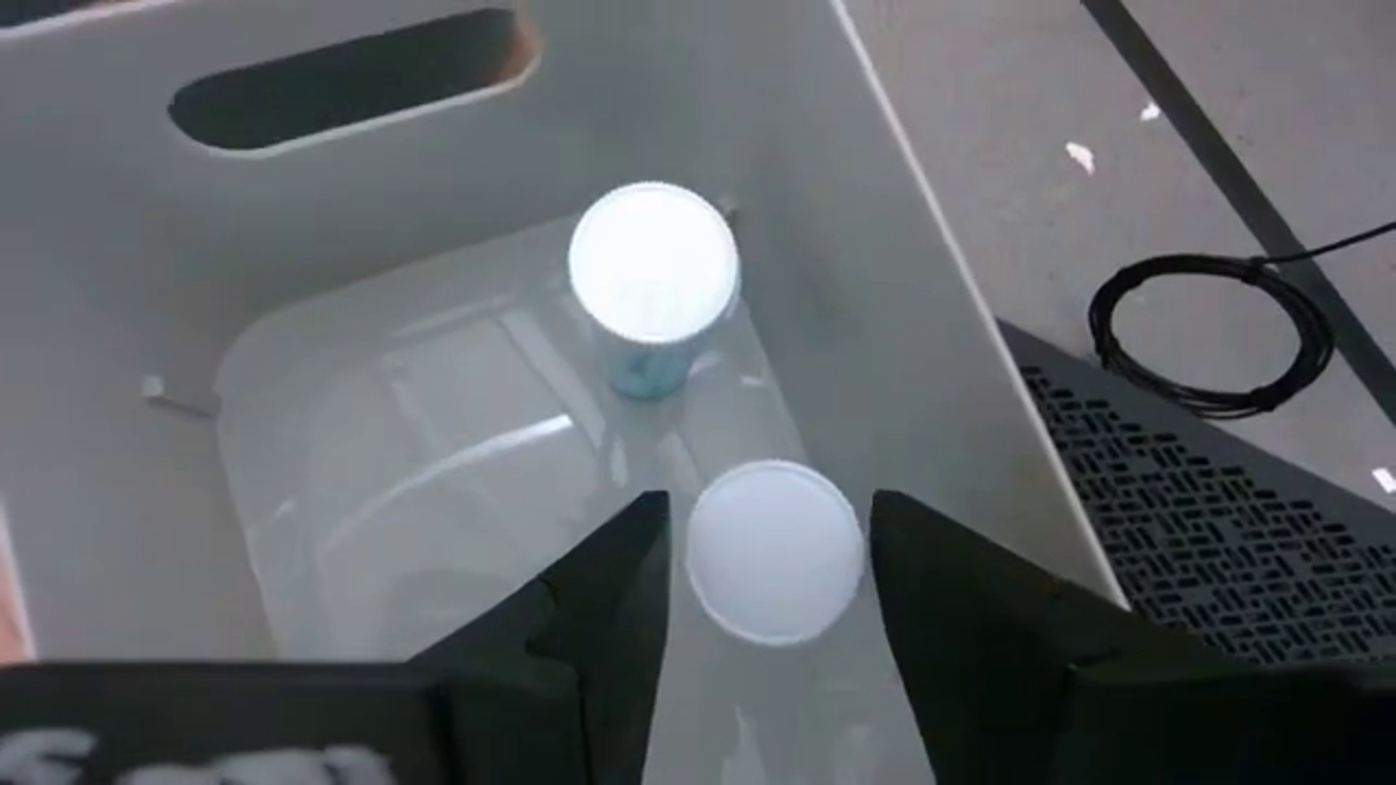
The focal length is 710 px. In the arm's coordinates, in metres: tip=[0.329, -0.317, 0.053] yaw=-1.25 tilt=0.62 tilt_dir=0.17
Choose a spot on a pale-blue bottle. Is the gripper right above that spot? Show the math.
Pale-blue bottle: pixel (653, 273)
Where the gripper would land: (768, 517)
Error right in the picture ≈ -0.018 m
Error up in the picture ≈ 0.034 m
Picture right, in the arm's axes = (cos(yaw), sin(yaw)) = (cos(-1.25), sin(-1.25)) = (0.315, -0.949)
Picture up, in the arm's axes = (-sin(yaw), cos(yaw)) = (0.949, 0.315)
Move = error right × picture right + error up × picture up = -0.018 × (0.315, -0.949) + 0.034 × (0.949, 0.315) = (0.027, 0.028) m
Target = tip + move = (0.329, -0.317) + (0.027, 0.028) = (0.356, -0.289) m
Distance to move = √(0.027² + 0.028²) = 0.039 m
Lined up (within 0.02 m)? 0.039 ≥ 0.02, so no
